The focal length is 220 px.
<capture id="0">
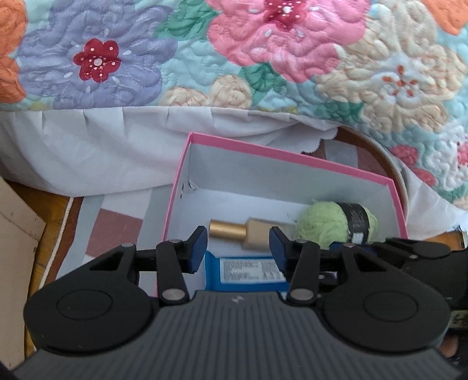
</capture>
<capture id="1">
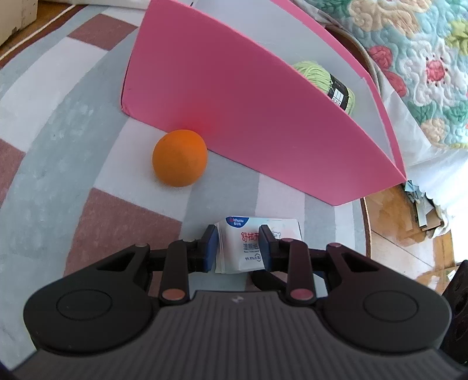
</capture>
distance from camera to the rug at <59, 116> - 5.0 inches
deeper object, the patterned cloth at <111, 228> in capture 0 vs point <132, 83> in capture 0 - the patterned cloth at <111, 228> in capture 0
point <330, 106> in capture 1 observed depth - 5.1 inches
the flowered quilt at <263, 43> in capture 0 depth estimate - 7.6 inches
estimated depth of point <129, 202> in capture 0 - 10.8 inches
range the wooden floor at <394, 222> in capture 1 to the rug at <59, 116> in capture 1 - 25.2 inches
